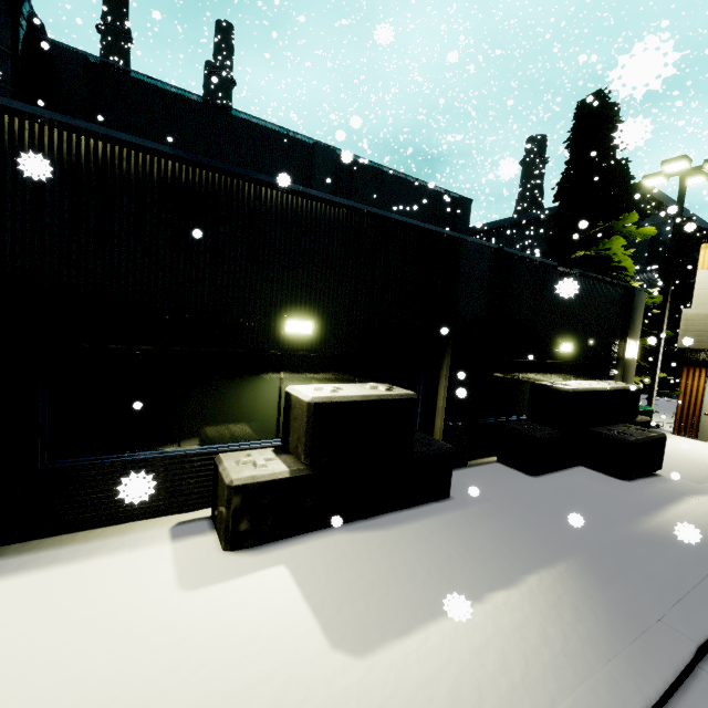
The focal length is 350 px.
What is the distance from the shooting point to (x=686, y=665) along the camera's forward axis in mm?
3436

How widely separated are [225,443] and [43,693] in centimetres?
311

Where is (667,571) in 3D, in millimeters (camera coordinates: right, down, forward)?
(4267, 2958, 4816)

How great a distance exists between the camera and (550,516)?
6.10m

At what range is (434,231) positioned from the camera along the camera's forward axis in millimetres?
6910

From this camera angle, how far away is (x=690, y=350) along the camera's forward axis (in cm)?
1385

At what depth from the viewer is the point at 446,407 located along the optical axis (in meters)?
7.55

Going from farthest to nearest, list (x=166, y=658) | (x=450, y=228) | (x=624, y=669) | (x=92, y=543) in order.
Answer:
1. (x=450, y=228)
2. (x=92, y=543)
3. (x=624, y=669)
4. (x=166, y=658)

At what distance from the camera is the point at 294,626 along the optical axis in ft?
11.3

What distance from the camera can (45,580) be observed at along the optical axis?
148 inches

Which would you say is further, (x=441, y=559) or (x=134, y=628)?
(x=441, y=559)

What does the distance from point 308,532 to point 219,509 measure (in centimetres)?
126

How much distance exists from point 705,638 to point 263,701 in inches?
177

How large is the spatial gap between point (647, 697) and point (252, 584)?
3.75m

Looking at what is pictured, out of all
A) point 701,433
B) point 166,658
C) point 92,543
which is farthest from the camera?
point 701,433

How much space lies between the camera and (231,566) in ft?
13.8

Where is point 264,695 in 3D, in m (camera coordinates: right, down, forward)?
(-0.70, 2.69, 2.79)

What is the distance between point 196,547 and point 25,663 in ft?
5.73

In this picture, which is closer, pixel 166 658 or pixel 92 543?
pixel 166 658

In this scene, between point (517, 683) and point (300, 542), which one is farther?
point (300, 542)

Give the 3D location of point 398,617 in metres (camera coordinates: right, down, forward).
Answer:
(0.46, 2.72, 3.65)

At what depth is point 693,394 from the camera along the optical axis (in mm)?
13758

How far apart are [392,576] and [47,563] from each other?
394 centimetres
